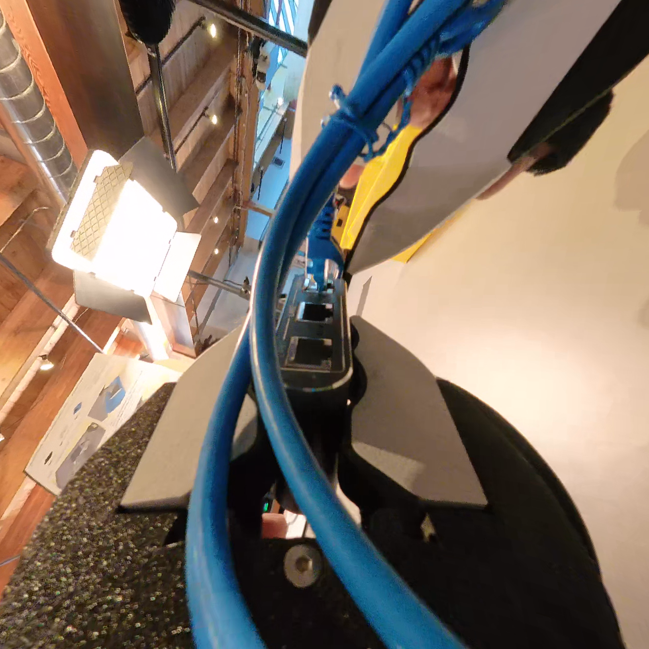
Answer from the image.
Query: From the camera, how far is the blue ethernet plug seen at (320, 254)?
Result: 11.6cm
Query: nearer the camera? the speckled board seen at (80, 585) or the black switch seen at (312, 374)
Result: The speckled board
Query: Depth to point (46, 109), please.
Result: 179.4cm
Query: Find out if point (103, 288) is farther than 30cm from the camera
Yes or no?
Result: Yes
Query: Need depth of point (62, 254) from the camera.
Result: 52.6cm
